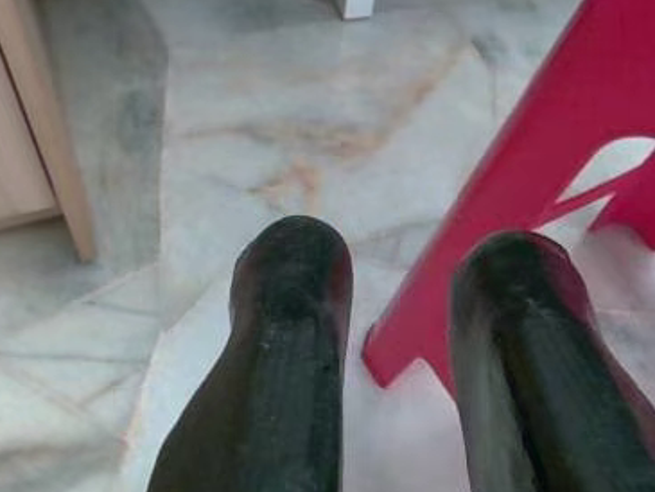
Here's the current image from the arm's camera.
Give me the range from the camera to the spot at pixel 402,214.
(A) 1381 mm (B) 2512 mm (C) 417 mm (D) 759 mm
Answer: D
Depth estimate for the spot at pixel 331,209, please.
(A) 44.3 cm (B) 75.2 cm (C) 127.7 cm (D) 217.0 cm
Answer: B
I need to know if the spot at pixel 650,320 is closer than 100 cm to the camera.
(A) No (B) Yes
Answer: B
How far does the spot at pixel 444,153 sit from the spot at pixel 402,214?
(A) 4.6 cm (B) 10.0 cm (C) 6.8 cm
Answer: B
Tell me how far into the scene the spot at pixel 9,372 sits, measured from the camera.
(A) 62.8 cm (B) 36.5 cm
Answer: A
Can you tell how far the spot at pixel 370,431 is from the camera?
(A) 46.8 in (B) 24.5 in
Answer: B
